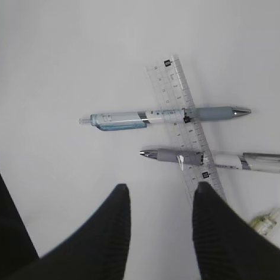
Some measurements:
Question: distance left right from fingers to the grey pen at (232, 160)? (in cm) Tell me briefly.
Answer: Just about 6.6 cm right.

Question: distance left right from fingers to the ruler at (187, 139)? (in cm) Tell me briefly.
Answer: Just about 2.7 cm right.

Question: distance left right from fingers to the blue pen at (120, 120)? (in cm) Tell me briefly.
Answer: Just about 3.2 cm left.

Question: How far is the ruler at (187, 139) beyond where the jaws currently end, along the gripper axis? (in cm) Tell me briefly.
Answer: Around 12.9 cm to go.

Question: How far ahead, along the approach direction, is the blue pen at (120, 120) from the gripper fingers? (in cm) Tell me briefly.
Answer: Something like 13.6 cm.

